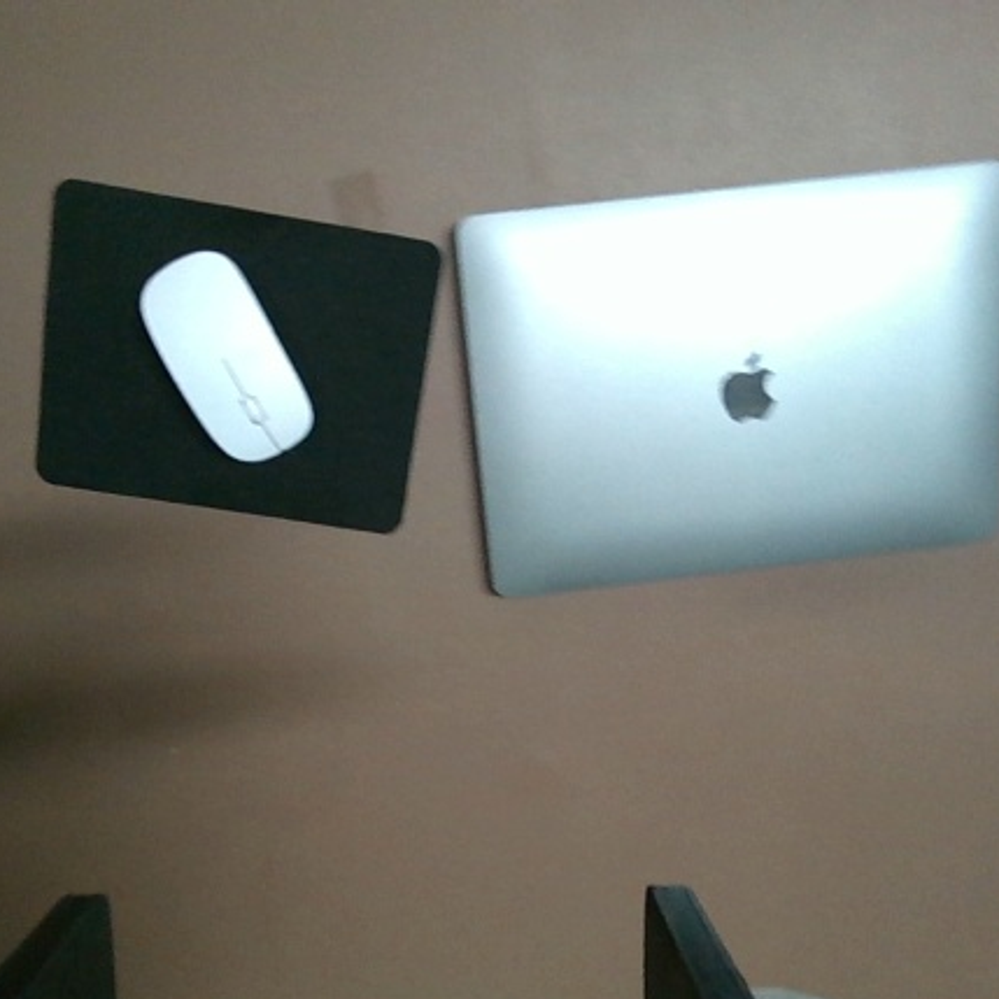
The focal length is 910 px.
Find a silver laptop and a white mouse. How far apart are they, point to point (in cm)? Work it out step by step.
Silver laptop: at (725, 378), depth ≈ 50.0 cm
White mouse: at (208, 327), depth ≈ 47.0 cm
Offset across the image ≈ 28.0 cm
Depth offset = 50.0 - 47.0 = 3.0 cm
Straight-line distance = sqrt(offset across the image^2 + depth offset^2) = sqrt(28.0^2 + 3.0^2) = 28.2 cm
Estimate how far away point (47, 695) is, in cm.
53.5
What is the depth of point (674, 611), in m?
0.541
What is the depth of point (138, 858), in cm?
56.4
